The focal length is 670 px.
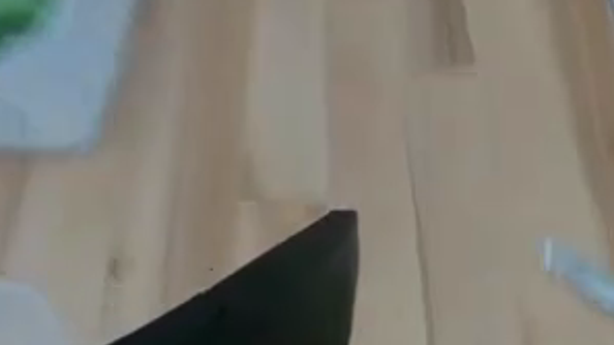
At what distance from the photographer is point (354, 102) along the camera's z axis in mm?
379

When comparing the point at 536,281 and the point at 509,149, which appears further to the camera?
the point at 509,149

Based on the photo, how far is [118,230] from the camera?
1.174 ft

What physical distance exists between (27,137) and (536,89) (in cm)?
26.5

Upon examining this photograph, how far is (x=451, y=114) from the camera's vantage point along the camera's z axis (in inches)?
14.42

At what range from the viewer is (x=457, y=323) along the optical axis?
308mm

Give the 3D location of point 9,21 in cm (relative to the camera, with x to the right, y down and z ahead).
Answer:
(-16.2, -8.5, 40.7)

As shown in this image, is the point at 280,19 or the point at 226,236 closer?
the point at 226,236

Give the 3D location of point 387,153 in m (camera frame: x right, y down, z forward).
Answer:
(0.044, -0.010, 0.359)

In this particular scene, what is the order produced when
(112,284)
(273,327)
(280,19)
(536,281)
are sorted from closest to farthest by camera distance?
(273,327), (536,281), (112,284), (280,19)

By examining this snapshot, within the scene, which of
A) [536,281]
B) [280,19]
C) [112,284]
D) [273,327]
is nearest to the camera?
[273,327]

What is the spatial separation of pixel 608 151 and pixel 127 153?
25.8 cm

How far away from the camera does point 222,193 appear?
361mm

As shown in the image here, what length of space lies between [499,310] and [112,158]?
216mm

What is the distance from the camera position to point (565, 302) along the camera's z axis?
305mm

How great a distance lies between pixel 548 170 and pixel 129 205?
0.216 meters

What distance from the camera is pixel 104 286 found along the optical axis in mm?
344

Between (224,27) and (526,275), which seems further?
(224,27)

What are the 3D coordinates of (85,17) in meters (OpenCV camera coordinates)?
(-0.107, -0.078, 0.355)

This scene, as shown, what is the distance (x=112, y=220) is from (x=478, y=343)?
19.0 centimetres

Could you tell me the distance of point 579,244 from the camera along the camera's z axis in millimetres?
318

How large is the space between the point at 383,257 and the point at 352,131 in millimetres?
76

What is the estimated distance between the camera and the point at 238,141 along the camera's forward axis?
376mm
